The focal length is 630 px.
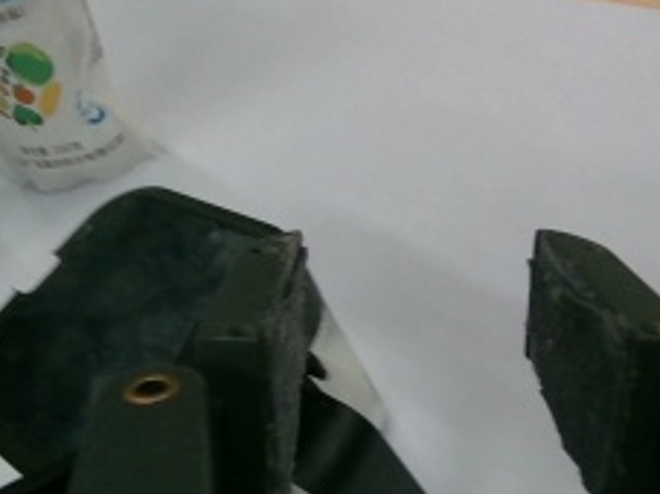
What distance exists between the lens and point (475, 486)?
183mm

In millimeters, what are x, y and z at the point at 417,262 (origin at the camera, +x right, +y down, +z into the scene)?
(34, 6, 241)

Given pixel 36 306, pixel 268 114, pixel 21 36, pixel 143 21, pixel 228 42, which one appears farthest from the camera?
pixel 143 21

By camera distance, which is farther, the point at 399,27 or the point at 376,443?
the point at 399,27

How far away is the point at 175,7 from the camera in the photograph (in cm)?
44.8

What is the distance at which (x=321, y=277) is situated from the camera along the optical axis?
25.2 cm

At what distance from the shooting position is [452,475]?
0.614ft

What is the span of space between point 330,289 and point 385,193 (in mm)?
52

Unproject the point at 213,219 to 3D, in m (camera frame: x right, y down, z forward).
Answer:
(-0.030, -0.007, 0.168)

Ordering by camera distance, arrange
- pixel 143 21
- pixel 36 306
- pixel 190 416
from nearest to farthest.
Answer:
pixel 190 416
pixel 36 306
pixel 143 21

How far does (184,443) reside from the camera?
6.3cm

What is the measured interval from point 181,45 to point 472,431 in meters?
0.318

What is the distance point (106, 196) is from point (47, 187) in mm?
35

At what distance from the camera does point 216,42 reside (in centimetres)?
39.9

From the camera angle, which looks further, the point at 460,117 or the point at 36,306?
the point at 460,117

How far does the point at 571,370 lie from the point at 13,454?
0.113m

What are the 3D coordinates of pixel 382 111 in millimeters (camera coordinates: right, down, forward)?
(26, -65, 305)

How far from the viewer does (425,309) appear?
22.7cm

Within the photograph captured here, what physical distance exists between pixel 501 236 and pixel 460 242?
0.015 metres

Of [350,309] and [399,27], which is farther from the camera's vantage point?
[399,27]

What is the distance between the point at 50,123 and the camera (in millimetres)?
310

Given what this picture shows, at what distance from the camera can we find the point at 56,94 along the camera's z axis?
0.993 ft
